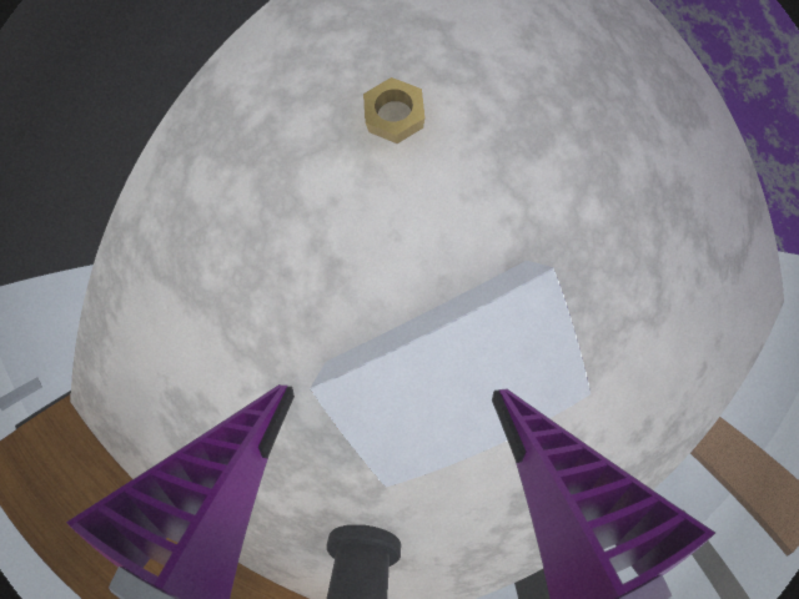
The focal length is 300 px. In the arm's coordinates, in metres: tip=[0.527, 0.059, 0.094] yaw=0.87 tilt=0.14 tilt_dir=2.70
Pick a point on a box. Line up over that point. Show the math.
Box: pixel (452, 374)
Spot straight below the gripper: (401, 303)
Gap right in the image ≈ 0.033 m
Gap up in the image ≈ -0.033 m
Image right, in the arm's axes = (cos(yaw), sin(yaw)) = (cos(0.87), sin(0.87)) = (0.645, 0.764)
Image up, in the arm's axes = (-sin(yaw), cos(yaw)) = (-0.764, 0.645)
Move = gap right × image right + gap up × image up = 0.033 × (0.645, 0.764) + (-0.033) × (-0.764, 0.645) = (0.046, 0.004) m
Target = tip + move = (0.527, 0.059) + (0.046, 0.004) = (0.573, 0.063) m
Length of the move = √(0.046² + 0.004²) = 0.046 m
Lined up to begin with (within 0.02 m)? 0.046 ≥ 0.02, so no
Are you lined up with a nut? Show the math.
Nut: pixel (391, 95)
Spot straight below the gripper: (401, 303)
Gap right in the image ≈ -0.011 m
Gap up in the image ≈ 0.148 m
Image right, in the arm's axes = (cos(yaw), sin(yaw)) = (cos(0.87), sin(0.87)) = (0.645, 0.764)
Image up, in the arm's axes = (-sin(yaw), cos(yaw)) = (-0.764, 0.645)
Move = gap right × image right + gap up × image up = -0.011 × (0.645, 0.764) + 0.148 × (-0.764, 0.645) = (-0.120, 0.087) m
Target = tip + move = (0.527, 0.059) + (-0.120, 0.087) = (0.407, 0.146) m
Length of the move = √((-0.120)² + 0.087²) = 0.148 m
Lined up (within 0.02 m)? 0.148 ≥ 0.02, so no
